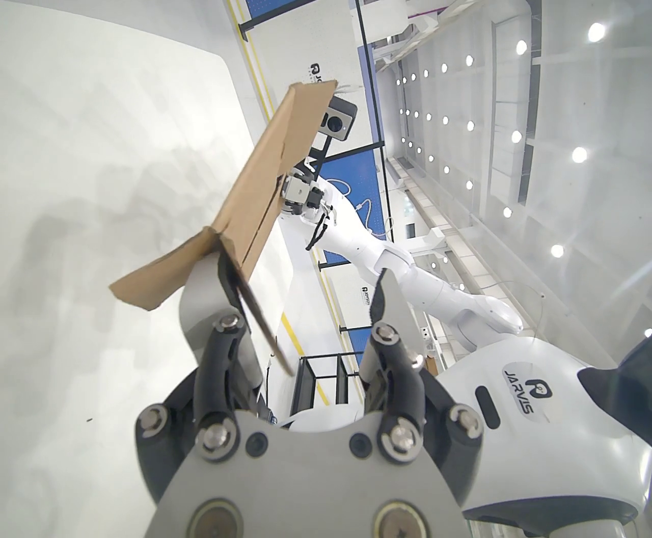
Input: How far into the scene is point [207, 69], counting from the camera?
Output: 17.9 in
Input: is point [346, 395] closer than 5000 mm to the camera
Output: yes
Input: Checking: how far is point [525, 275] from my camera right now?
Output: 157.3 in
